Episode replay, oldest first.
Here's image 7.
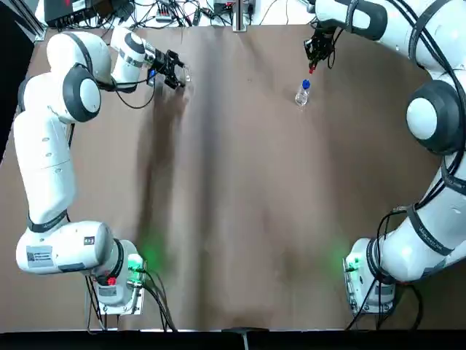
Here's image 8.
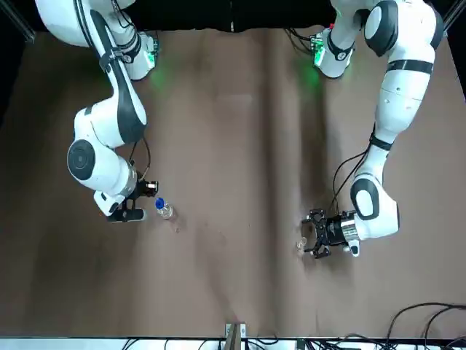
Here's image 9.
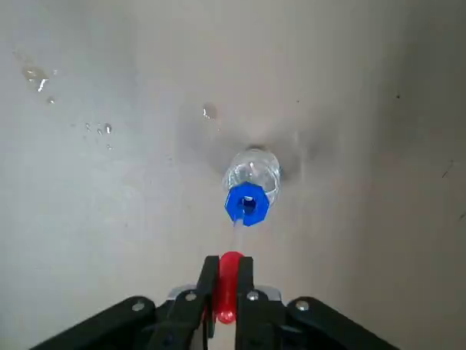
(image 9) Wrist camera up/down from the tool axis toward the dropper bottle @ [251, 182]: Up.
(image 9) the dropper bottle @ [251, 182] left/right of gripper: Right.
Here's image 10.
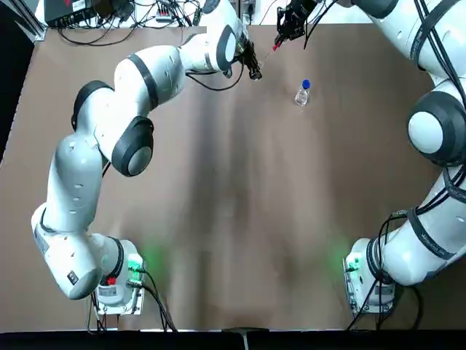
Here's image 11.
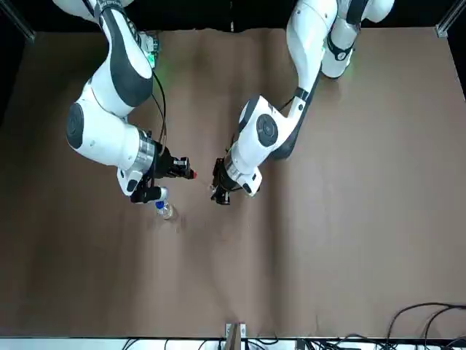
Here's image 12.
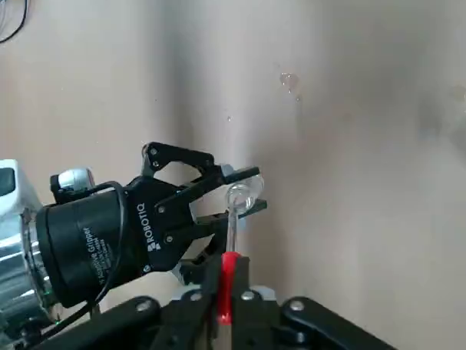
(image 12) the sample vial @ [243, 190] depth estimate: 24 centimetres.
